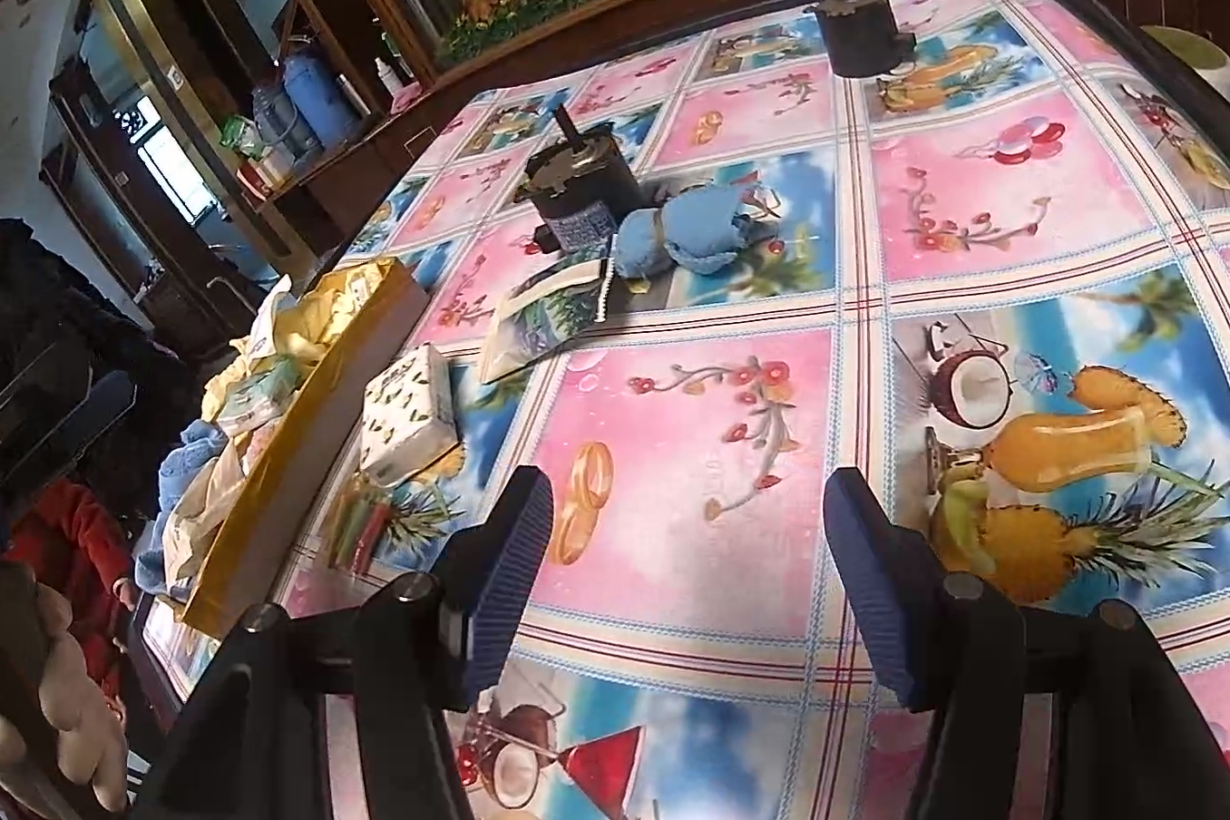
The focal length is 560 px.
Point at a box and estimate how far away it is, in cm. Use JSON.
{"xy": [409, 427], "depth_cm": 24.3}
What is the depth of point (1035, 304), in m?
0.183
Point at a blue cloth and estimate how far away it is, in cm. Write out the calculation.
Position in the image: (706, 230)
Opposite edges: (684, 191), (688, 268)
Size in the image = sqrt((688 - 684)^2 + (268 - 191)^2) = 77 px
Real size ≈ 3.8 cm
Depth = focal length * real size / size in the image = 560 * 3.8 / 77 = 27.6 cm
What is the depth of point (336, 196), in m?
1.546
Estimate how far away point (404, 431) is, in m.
0.242
